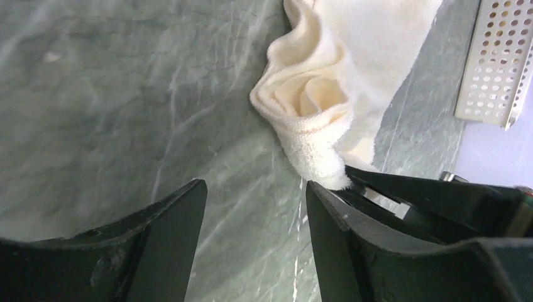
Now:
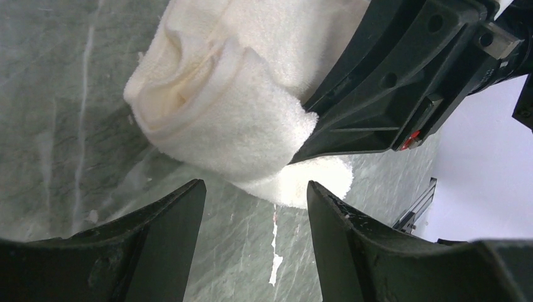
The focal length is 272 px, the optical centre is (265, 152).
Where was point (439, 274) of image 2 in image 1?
on the gripper
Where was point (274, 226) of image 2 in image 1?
[295, 290]
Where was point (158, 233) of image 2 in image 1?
on the gripper
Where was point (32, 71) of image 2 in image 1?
[115, 214]
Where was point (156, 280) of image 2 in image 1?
on the gripper
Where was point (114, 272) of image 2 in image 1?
on the gripper
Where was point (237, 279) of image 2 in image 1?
out of view
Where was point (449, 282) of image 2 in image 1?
on the gripper
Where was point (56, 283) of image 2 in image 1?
on the gripper
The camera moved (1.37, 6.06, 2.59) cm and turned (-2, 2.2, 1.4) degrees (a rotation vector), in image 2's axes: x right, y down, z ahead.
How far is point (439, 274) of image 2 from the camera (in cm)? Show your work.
Same point in image 1: it moves with the camera, so can't triangulate
Depth ≈ 4.0 cm
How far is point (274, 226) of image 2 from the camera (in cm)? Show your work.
Same point in image 1: (295, 290)
Lens distortion: small
Without the rotation = (295, 290) rotated by (2, -2.2, -1.4) degrees = (287, 277)
Disparity in y = 277 − 226 = 51 px
Pixels from centre = 277 − 152 = 125 px
Depth = (focal length × move down − pixels from centre × move ahead) ÷ disparity = (272 × 6.06 − 125 × 2.59) ÷ 51 = (1648.32 − 323.75) ÷ 51 = 1324.57 ÷ 51 = 26.0 cm
